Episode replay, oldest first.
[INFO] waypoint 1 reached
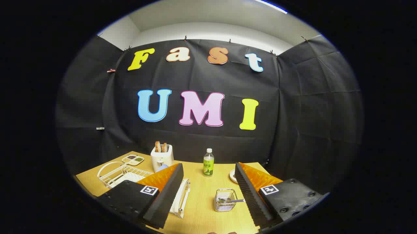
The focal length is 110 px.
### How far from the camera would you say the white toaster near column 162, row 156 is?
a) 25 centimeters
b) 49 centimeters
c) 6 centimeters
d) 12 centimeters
b)

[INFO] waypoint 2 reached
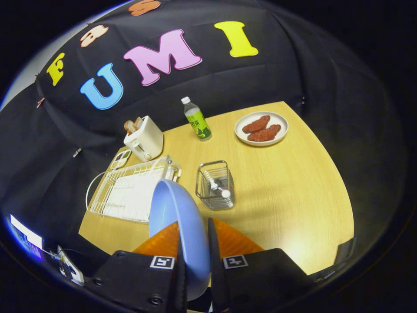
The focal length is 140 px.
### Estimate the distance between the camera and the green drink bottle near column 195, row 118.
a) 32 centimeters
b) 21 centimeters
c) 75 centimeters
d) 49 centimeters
d)

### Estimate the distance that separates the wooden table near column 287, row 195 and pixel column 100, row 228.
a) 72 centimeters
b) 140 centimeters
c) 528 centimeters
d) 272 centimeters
a)

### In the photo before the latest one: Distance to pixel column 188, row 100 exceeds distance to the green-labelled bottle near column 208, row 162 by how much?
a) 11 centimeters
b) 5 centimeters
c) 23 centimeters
c)

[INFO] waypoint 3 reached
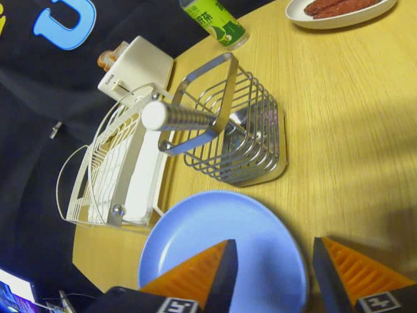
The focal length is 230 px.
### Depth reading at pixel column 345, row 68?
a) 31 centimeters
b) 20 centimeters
b)

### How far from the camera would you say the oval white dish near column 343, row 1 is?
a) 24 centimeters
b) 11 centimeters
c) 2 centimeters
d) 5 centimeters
a)

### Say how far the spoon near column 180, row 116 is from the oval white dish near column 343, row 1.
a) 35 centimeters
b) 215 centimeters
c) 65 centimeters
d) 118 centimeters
a)

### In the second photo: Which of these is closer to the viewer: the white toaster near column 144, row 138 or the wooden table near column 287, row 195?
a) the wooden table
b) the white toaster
a)

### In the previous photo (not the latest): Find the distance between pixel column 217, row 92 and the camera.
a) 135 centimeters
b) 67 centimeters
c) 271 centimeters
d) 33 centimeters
b)

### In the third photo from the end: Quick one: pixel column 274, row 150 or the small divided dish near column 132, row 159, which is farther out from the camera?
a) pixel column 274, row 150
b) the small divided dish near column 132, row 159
a)

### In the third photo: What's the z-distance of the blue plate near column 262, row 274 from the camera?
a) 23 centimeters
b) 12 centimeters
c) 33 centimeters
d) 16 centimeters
d)

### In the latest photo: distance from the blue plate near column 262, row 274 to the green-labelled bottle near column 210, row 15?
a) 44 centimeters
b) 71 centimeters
a)

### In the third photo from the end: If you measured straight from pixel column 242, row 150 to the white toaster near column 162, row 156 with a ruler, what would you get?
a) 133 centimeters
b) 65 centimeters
b)

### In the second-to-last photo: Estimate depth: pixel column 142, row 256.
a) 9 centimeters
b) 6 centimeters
b)

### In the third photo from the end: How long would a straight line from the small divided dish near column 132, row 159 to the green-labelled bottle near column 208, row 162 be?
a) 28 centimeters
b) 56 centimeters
b)

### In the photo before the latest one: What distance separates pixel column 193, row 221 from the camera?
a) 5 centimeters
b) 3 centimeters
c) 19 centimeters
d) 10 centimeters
d)

